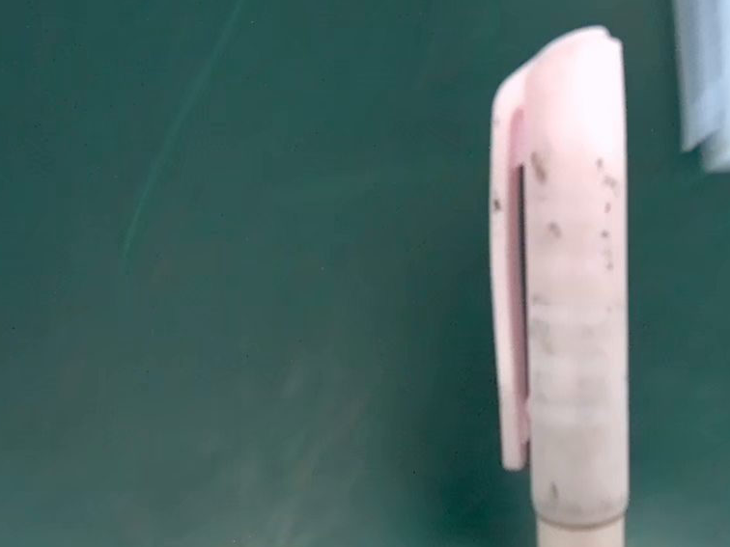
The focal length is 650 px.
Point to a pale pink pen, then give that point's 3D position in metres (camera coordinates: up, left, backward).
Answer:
[577, 533], at (-0.031, -0.027, -0.079)

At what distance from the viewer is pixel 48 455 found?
145 mm

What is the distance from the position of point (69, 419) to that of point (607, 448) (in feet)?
0.350

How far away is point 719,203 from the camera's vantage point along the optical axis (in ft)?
0.404

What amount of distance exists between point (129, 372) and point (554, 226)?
0.316 feet

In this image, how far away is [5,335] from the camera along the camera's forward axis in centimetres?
14.7

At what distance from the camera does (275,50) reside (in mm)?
141

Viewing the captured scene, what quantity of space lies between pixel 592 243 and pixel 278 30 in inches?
3.49

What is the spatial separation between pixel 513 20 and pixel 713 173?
5.1 cm

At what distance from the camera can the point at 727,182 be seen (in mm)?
123

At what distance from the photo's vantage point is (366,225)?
0.447ft

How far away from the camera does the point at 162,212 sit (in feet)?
0.470

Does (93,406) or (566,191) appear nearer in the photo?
(566,191)

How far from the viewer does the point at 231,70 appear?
0.142 metres

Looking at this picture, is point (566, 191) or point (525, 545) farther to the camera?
point (525, 545)

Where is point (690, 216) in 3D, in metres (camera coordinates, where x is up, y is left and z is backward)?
(0.012, -0.067, -0.124)

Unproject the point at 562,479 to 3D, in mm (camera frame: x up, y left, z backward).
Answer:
(-25, -25, -79)
